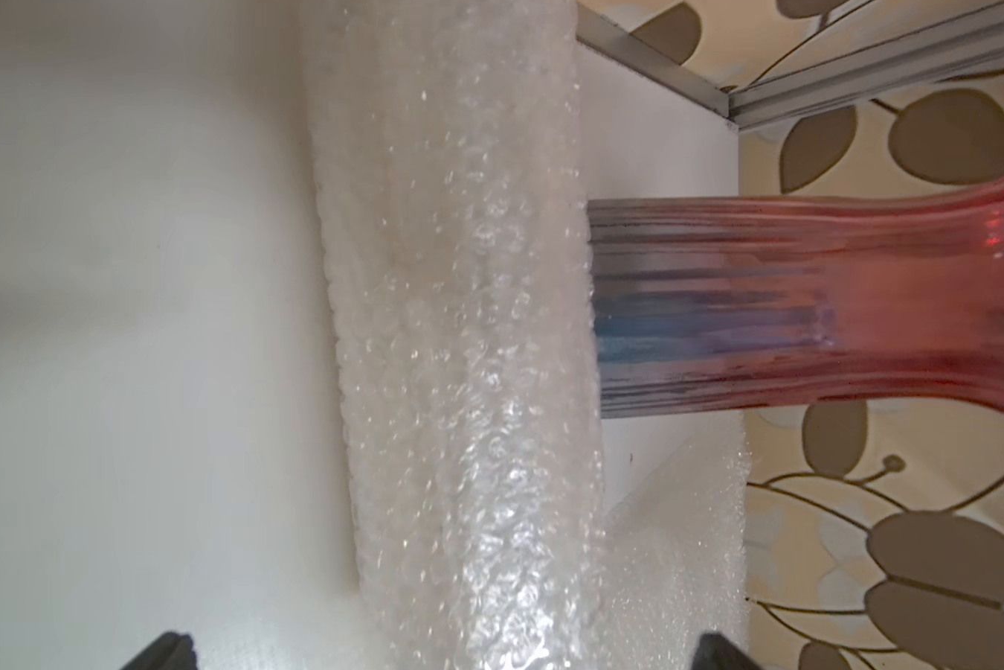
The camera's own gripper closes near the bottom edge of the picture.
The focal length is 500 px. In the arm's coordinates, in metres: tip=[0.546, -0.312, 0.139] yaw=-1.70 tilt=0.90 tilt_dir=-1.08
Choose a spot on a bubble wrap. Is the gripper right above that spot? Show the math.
Bubble wrap: pixel (438, 32)
Going straight down, the gripper lands at: (218, 533)
Error right in the picture ≈ 0.038 m
Error up in the picture ≈ 0.148 m
Picture right, in the arm's axes = (cos(yaw), sin(yaw)) = (cos(-1.70), sin(-1.70)) = (-0.129, -0.992)
Picture up, in the arm's axes = (-sin(yaw), cos(yaw)) = (0.992, -0.129)
Move = error right · picture right + error up · picture up = 0.038 · (-0.129, -0.992) + 0.148 · (0.992, -0.129) = (0.142, -0.057) m
Target = tip + move = (0.546, -0.312) + (0.142, -0.057) = (0.688, -0.369) m
Distance to move = √(0.142² + (-0.057)²) = 0.153 m
Lined up (within 0.02 m)? 0.153 ≥ 0.02, so no
